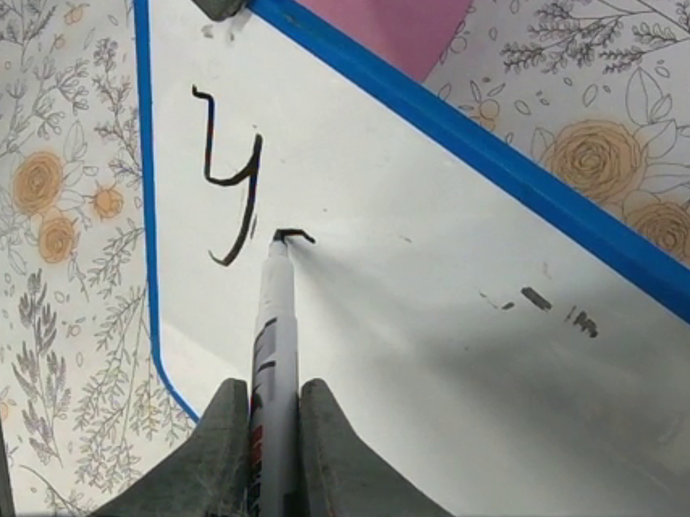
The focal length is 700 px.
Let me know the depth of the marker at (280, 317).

0.16 meters

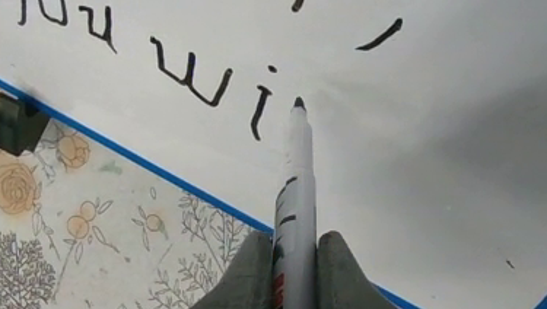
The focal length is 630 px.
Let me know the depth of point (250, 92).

0.22 meters

